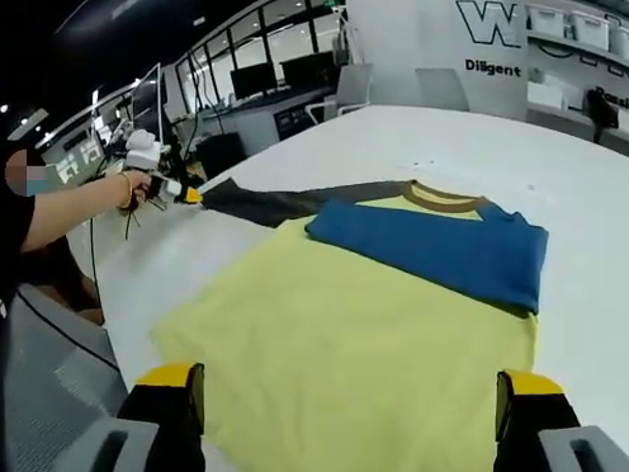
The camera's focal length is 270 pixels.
depth to pixel (439, 319)	8.4 inches.
range to the blue sleeve at pixel (431, 249)	11.2 inches.
real distance pixel (491, 444) to the blue sleeve at pixel (431, 249)	8.5 inches.
estimated depth of pixel (335, 31)	109.2 inches.
camera range to the shirt at pixel (355, 364)	7.9 inches.
deeper object, pixel (360, 59) vs pixel (140, 390)	Pixel (360, 59).
